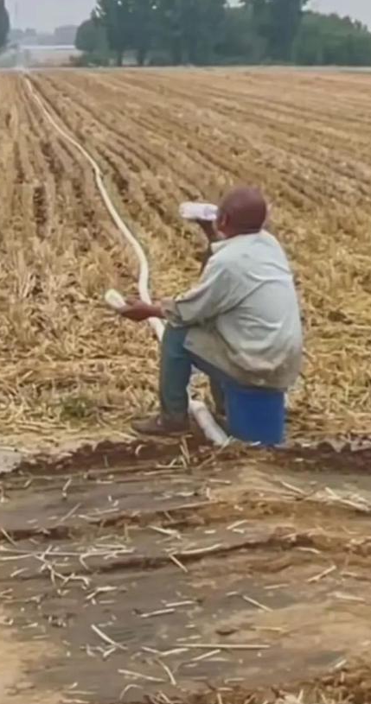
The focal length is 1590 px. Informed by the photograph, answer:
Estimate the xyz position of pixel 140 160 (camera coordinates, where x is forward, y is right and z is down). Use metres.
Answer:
(20.62, -0.58, -2.49)

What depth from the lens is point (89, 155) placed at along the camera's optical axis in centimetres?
2116

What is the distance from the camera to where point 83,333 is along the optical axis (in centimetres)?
929

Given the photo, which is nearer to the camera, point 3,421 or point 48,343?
point 3,421

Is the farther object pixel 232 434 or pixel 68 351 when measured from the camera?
pixel 68 351

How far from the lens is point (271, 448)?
678cm

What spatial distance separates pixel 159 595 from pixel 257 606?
35 centimetres

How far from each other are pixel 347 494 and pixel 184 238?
7.25m

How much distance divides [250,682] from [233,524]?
1235 millimetres

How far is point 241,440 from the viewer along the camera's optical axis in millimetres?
6823

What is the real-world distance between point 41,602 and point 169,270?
21.7 feet

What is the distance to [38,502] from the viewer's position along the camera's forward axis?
628cm

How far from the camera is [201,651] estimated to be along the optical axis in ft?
15.9

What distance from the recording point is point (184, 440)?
273 inches

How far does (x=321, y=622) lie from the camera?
499 centimetres

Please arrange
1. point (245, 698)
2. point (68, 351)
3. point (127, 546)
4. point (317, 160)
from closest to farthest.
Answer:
point (245, 698)
point (127, 546)
point (68, 351)
point (317, 160)

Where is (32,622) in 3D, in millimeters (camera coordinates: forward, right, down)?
(5144, -495, 876)

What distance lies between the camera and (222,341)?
679 centimetres

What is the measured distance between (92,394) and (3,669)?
126 inches

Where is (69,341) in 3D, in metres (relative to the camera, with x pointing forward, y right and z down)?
(9.02, -0.66, -0.06)

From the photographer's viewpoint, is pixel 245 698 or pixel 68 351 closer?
pixel 245 698

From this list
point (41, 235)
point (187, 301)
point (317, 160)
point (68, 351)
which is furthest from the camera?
point (317, 160)

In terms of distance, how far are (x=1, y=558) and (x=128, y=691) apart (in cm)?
122
